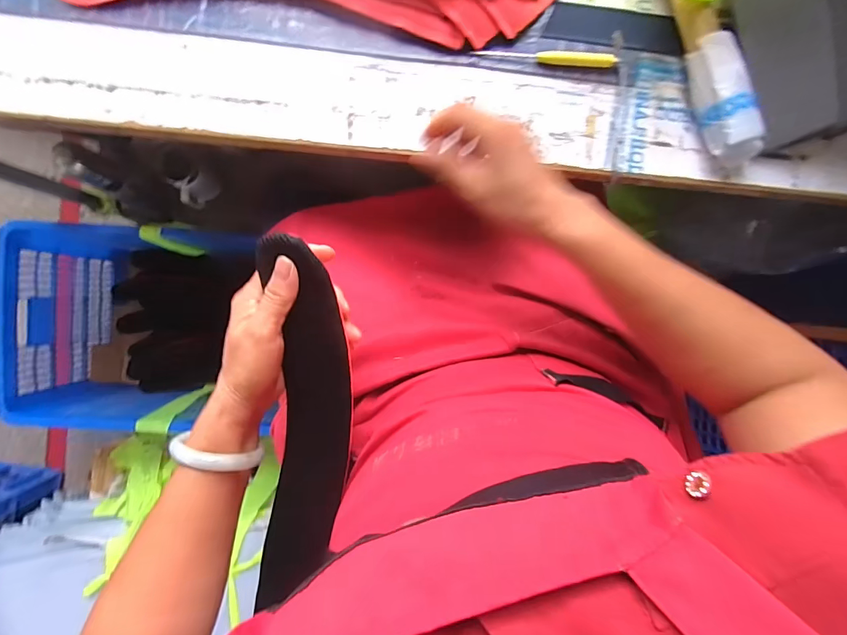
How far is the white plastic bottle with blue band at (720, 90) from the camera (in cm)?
38.9
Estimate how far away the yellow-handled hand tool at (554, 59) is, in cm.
39.1
